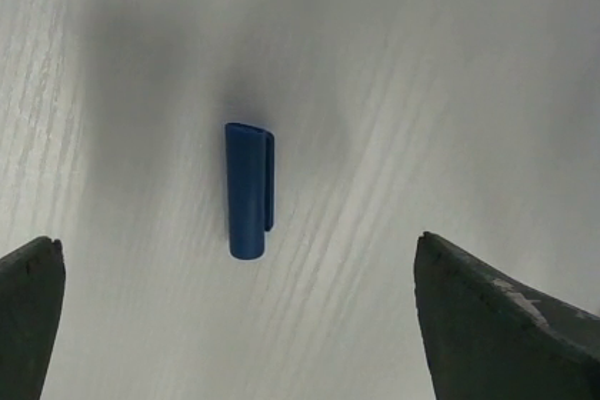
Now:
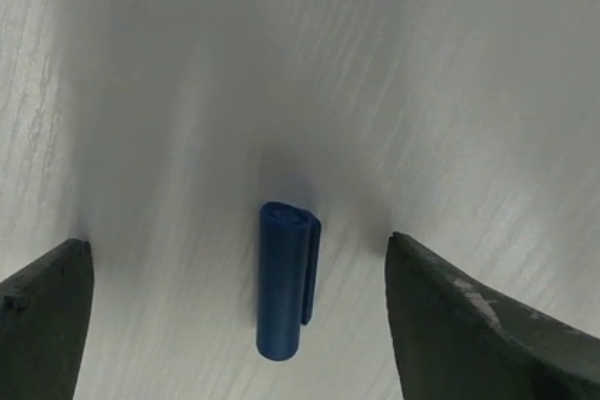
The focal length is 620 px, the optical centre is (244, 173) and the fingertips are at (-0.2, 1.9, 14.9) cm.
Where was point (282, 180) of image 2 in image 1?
[240, 104]
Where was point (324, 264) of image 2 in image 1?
[281, 176]
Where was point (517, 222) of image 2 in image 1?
[430, 135]
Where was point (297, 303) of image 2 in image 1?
[260, 205]
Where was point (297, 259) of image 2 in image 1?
[259, 169]
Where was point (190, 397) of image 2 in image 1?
[174, 300]
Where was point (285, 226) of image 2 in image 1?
[245, 137]
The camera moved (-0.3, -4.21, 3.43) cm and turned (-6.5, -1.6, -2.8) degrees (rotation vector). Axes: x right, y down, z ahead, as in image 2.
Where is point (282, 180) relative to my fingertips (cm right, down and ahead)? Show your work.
Same point in image 1: (240, 104)
Lens distortion: small
Without the rotation = (240, 104) rotated by (6.5, 1.6, 2.8) degrees = (263, 32)
Parallax in y = 32 − 180 = -148 px
Pixels from centre = 32 − 173 = -141 px
Depth = (focal length × move down − pixels from centre × move ahead) / parallax = (620 × (-4.21) − (-141) × 3.43) / (-148) = (-2610.2 − (-483.63)) / (-148) = -2126.57 / (-148) = 14.4 cm
Right of the camera = (x − centre x) × depth / focal length = (282 − 244) × 14.4 / 620 = 0.9 cm
Down from the camera = (y − centre y) × depth / focal length = (180 − 173) × 14.4 / 620 = 0.2 cm
From the fingertips = (right, down, depth) − fingertips = (0.9, 0.2, 14.4) − (-0.2, 1.9, 14.9) = (1.1, -1.7, -0.5) cm
Is that point where the fingertips would close? maybe
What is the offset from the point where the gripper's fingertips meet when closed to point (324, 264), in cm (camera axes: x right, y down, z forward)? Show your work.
Same point in image 1: (281, 176)
Lens distortion: small
Without the rotation = (281, 176) rotated by (6.5, 1.6, 2.8) degrees = (300, 108)
Parallax in y = 108 − 264 = -156 px
Pixels from centre = 108 − 173 = -65 px
Depth = (focal length × move down − pixels from centre × move ahead) / parallax = (620 × (-4.21) − (-65) × 3.43) / (-156) = (-2610.2 − (-222.95)) / (-156) = -2387.25 / (-156) = 15.3 cm
Right of the camera = (x − centre x) × depth / focal length = (324 − 244) × 15.3 / 620 = 2.0 cm
Down from the camera = (y − centre y) × depth / focal length = (264 − 173) × 15.3 / 620 = 2.2 cm
From the fingertips = (right, down, depth) − fingertips = (2.0, 2.2, 15.3) − (-0.2, 1.9, 14.9) = (2.2, 0.3, 0.4) cm
Is that point where the fingertips would close? maybe
